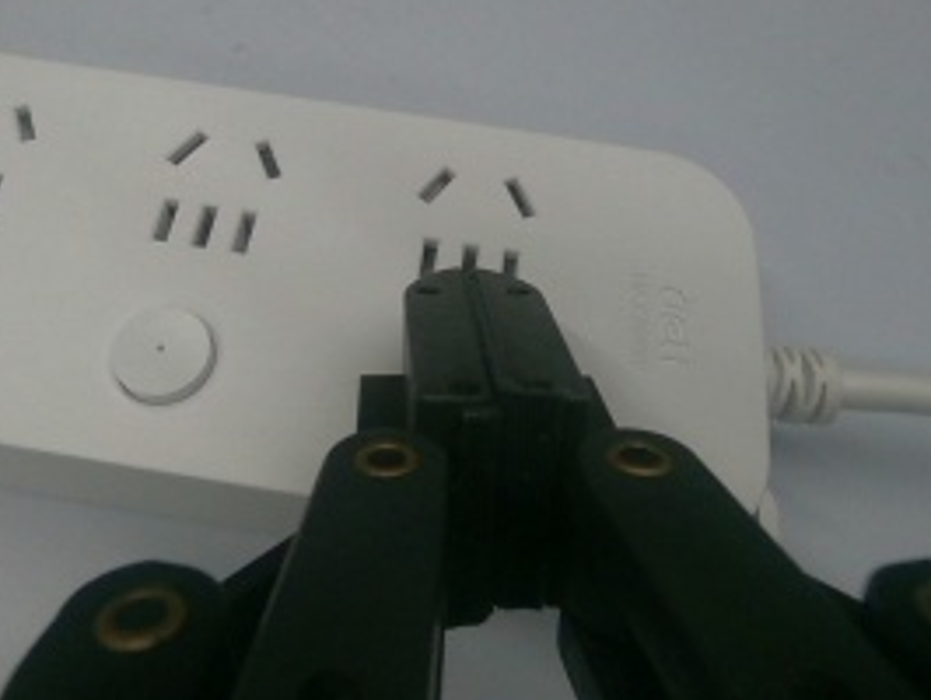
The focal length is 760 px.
Question: To get the power strip at (19, 271) out of the picture by the shortest sideways route, do I slide it left or right?
Answer: left

Question: Trimming a strip off just one side edge, which side, left or right, would you crop to cut out the power strip at (19, 271) but keep the round button at (162, 362)?
Answer: left

